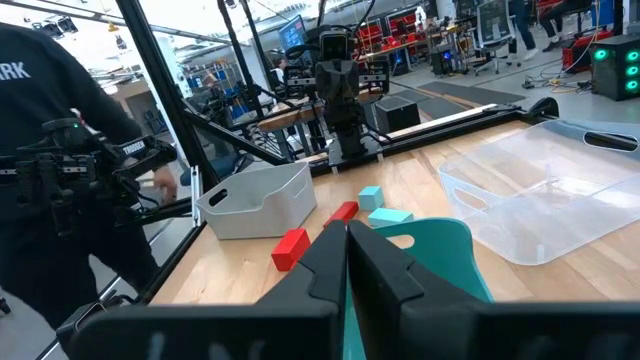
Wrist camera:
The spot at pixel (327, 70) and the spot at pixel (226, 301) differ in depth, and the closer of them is the spot at pixel (226, 301).
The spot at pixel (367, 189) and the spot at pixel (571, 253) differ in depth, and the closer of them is the spot at pixel (571, 253).
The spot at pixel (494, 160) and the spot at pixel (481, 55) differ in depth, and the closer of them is the spot at pixel (494, 160).
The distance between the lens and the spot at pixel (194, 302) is 0.424 meters.
